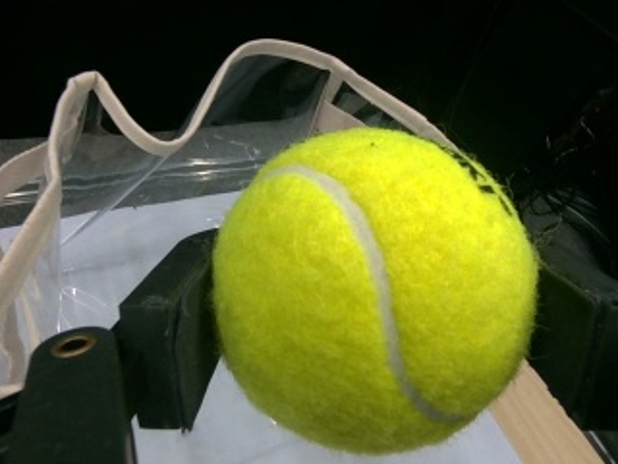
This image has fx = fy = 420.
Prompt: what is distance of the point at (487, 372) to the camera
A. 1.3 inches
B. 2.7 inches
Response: B

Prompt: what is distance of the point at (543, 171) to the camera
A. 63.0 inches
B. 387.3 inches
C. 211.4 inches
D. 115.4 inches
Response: A

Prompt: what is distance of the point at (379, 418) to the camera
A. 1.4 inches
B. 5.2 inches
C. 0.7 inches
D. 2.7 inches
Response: D

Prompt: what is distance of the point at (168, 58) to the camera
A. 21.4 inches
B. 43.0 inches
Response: B

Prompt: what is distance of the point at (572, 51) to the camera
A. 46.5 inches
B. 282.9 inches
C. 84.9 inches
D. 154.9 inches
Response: A

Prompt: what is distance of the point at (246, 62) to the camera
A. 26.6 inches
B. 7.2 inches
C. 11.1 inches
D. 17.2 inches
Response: C

